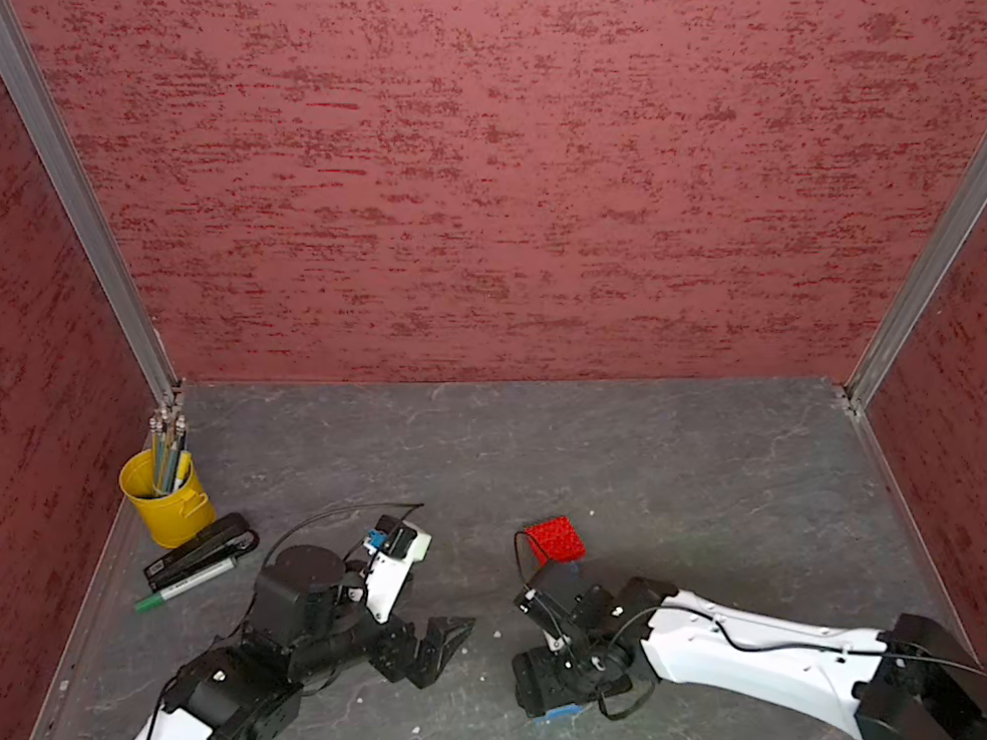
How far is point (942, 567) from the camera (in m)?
1.065
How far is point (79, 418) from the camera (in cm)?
101.4
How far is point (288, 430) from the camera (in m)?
1.180
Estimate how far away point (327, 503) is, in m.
1.081
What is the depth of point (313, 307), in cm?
114.5
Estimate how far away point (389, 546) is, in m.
0.654
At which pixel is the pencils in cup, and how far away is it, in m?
(171, 455), 0.956 m
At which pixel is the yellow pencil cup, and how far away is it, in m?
(173, 518), 0.982 m
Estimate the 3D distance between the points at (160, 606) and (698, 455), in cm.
81.8
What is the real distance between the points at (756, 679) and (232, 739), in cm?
38.6
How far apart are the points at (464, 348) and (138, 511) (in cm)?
55.1
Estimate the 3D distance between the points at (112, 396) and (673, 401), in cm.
89.4
